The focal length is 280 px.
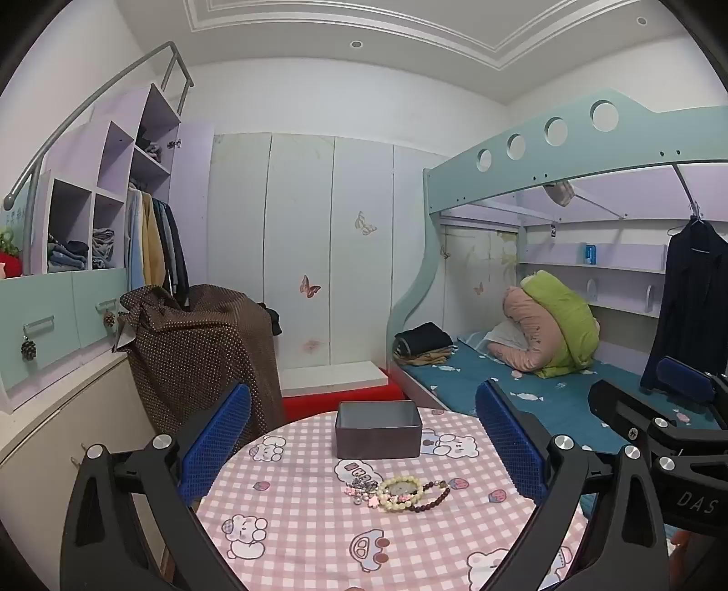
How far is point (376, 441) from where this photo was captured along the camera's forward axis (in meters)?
0.427

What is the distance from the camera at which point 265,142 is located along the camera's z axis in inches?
57.83

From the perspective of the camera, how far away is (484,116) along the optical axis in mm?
1922

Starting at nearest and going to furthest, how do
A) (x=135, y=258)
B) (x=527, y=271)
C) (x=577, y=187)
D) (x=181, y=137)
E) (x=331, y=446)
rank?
(x=331, y=446) → (x=135, y=258) → (x=577, y=187) → (x=181, y=137) → (x=527, y=271)

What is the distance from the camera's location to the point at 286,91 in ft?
4.765

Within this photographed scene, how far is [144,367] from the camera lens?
77.0 cm

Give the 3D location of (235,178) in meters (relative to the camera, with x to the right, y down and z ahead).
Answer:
(-0.784, -0.759, 1.447)

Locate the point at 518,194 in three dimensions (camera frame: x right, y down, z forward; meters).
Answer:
(1.292, -0.931, 1.999)

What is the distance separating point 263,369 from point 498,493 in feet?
3.258

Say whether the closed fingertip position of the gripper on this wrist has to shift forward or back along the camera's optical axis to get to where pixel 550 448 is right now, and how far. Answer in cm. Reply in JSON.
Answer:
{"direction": "back", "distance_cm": 6.7}

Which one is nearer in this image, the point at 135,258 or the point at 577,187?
the point at 135,258

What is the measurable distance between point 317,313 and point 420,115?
163.9cm

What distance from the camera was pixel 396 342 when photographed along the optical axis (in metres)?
1.765

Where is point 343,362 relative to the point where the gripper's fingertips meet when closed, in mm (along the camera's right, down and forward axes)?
(-143, 339, 1673)

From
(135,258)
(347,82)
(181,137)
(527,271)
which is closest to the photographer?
(135,258)

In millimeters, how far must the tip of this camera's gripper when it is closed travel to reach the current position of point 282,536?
306

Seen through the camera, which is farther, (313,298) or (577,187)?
(313,298)

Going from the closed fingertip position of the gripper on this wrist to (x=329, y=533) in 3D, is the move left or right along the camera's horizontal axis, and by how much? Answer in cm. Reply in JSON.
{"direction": "left", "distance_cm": 4.6}

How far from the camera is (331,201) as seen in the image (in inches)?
64.72

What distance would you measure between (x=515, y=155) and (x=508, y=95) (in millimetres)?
1575

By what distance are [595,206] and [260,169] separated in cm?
219.1

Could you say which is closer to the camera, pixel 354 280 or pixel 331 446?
pixel 331 446

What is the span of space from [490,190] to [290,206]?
3.674ft

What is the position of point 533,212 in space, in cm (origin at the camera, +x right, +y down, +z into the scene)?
(114.1, -62.3, 159.1)

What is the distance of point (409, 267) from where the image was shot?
6.072 ft

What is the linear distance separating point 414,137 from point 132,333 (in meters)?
2.034

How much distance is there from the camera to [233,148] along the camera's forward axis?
1.412m
